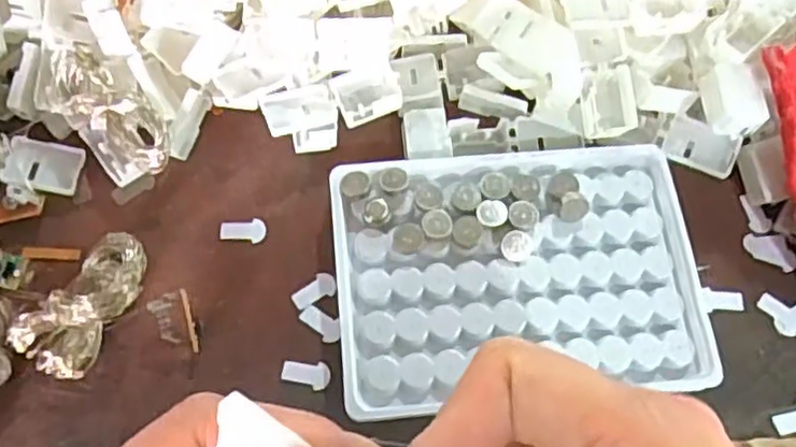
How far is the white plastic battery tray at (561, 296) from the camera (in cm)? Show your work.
Edge pixels: (336, 286), (702, 289)
Actual size ≈ 13.5 cm
Size in pixels = √((702 - 336)² + (289 - 286)²) = 366 px
Focal length ≈ 720 px
Distance = focal length × actual size / size in pixels = 720 × 13.5 / 366 = 26.6 cm
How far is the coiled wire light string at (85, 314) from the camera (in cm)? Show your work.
Edge pixels: (139, 240), (35, 368)
Actual size ≈ 5.8 cm
Size in pixels = √((139 - 35)² + (368 - 240)²) = 165 px
Distance = focal length × actual size / size in pixels = 720 × 5.8 / 165 = 25.3 cm
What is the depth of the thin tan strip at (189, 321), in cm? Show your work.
Edge pixels: (183, 288), (197, 353)
Actual size ≈ 2.4 cm
Size in pixels = √((197 - 183)² + (353 - 288)²) = 66 px
Distance = focal length × actual size / size in pixels = 720 × 2.4 / 66 = 26.2 cm
